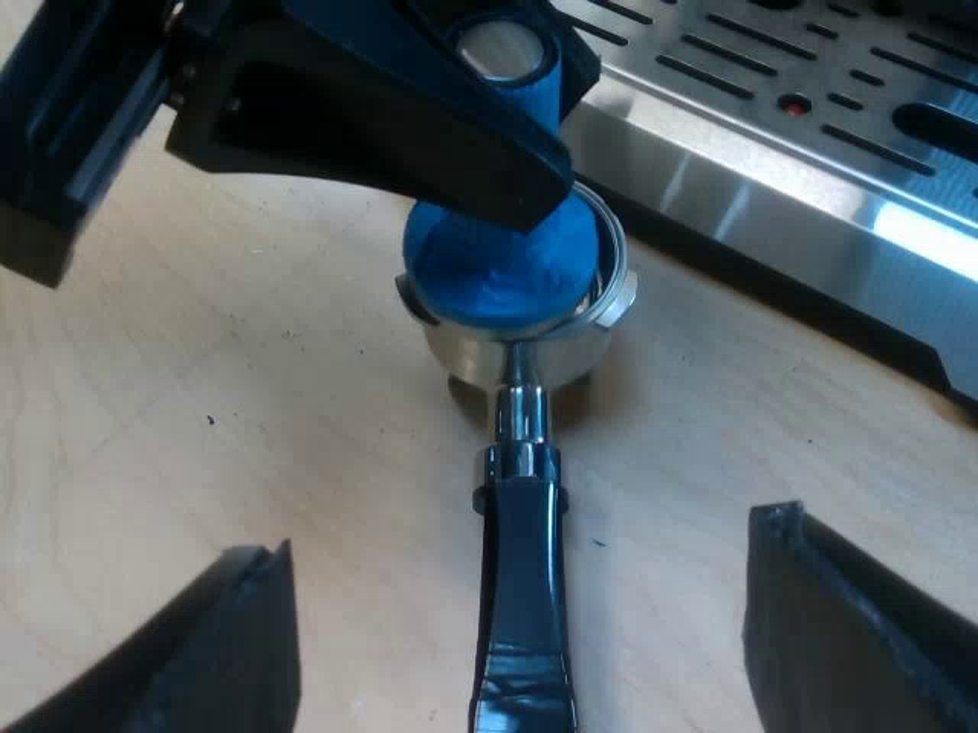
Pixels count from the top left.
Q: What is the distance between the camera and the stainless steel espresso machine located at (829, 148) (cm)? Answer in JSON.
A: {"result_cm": 29}
